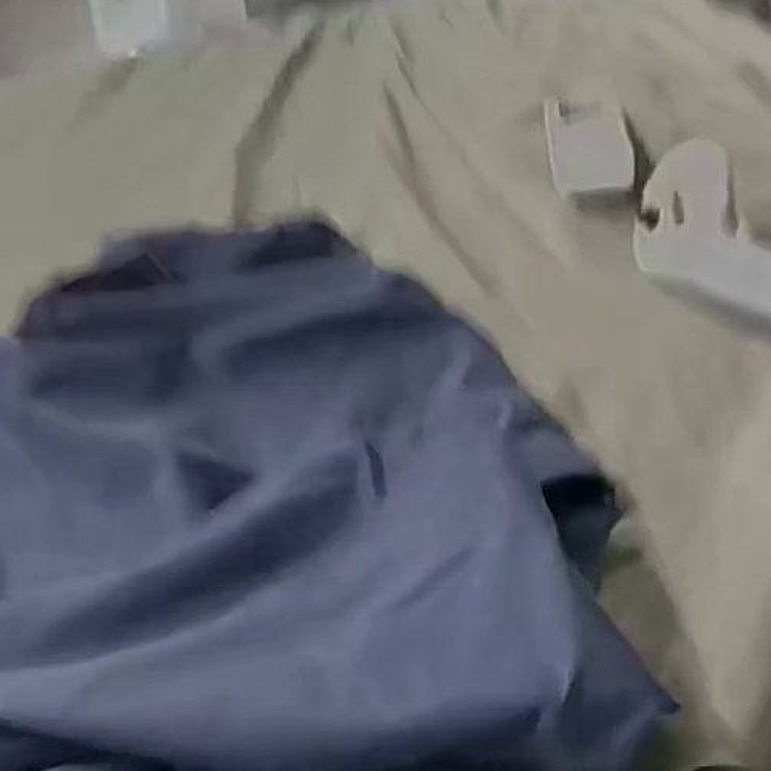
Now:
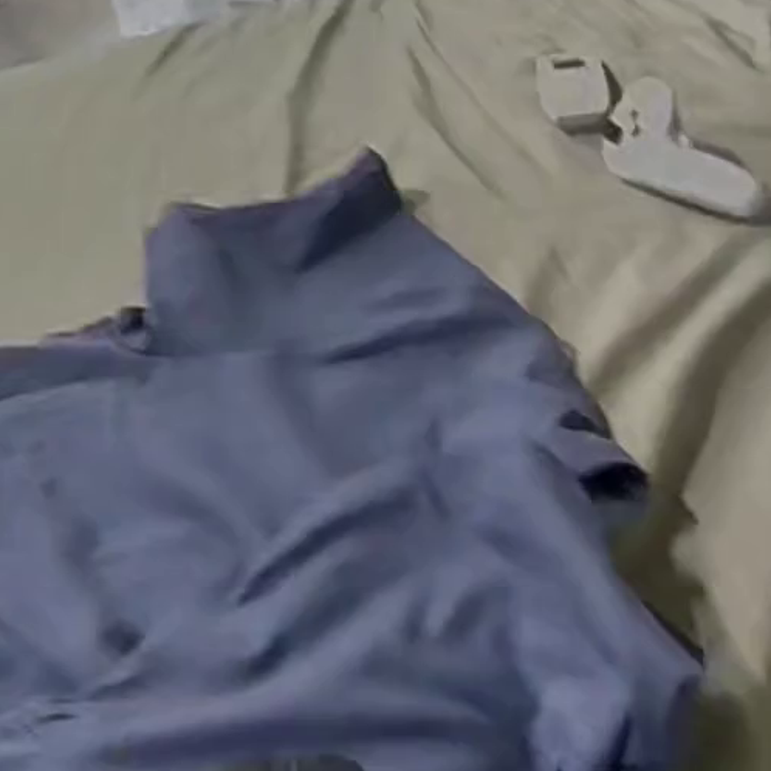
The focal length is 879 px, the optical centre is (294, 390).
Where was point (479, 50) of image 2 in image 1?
[469, 94]
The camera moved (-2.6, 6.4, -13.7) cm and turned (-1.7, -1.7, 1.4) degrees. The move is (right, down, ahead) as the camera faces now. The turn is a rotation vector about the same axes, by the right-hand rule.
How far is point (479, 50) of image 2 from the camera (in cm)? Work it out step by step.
Same point in image 1: (469, 94)
Lens distortion: too large to triangulate
Depth by eye ≈ 76.2 cm
